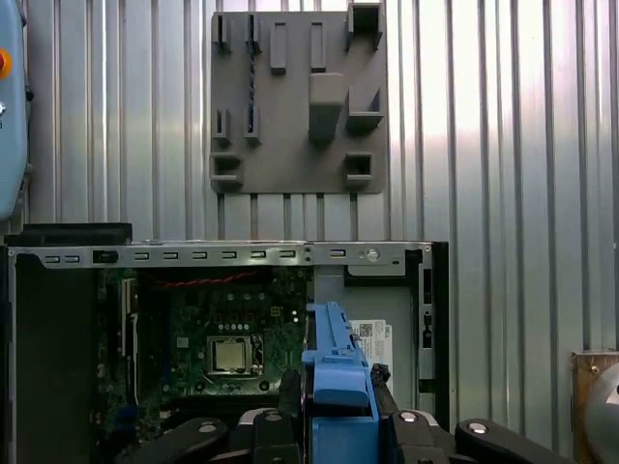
the surface at [516, 99] z distance from camera (inches)	17.9
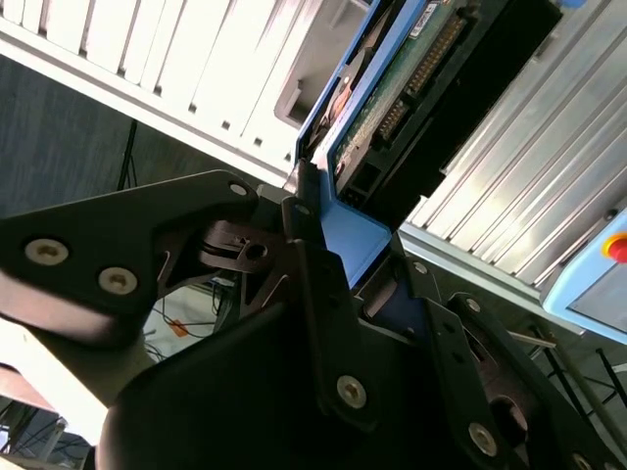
the surface at [22, 117] z distance from camera (inches)	46.4
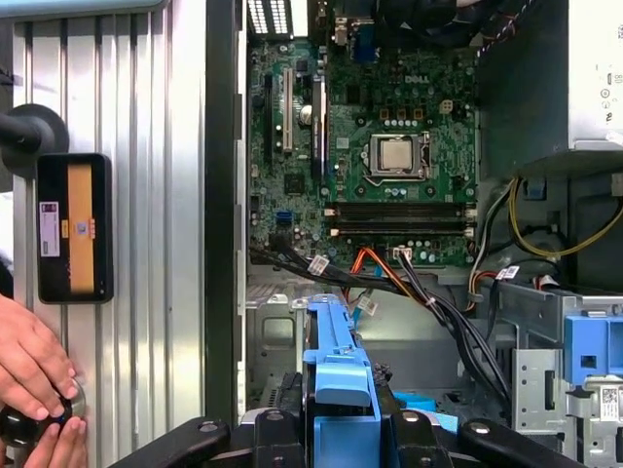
the surface at [146, 72] z distance from camera (inches)	17.0
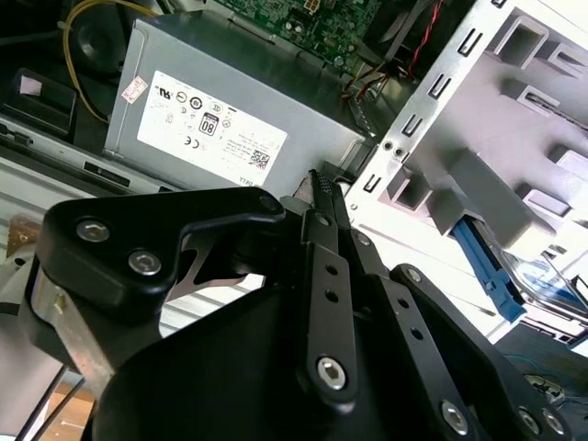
the surface at [277, 72] z distance from camera (inches)	9.4
